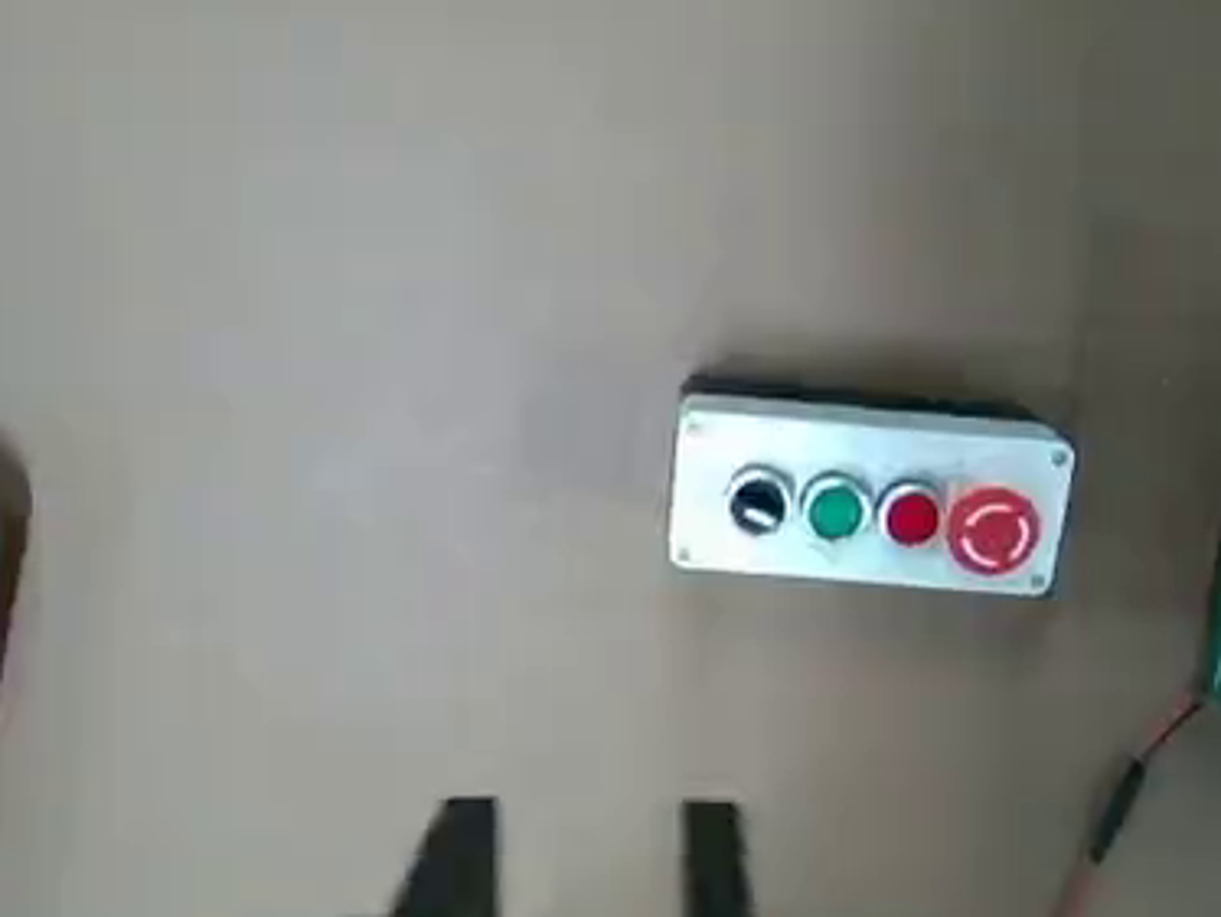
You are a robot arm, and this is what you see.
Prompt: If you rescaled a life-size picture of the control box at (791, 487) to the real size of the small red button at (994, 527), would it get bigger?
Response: no

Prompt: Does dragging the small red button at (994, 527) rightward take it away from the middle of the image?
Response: yes

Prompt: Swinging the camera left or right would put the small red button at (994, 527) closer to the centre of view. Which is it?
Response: right

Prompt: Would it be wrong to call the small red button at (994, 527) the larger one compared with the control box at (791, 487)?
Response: yes

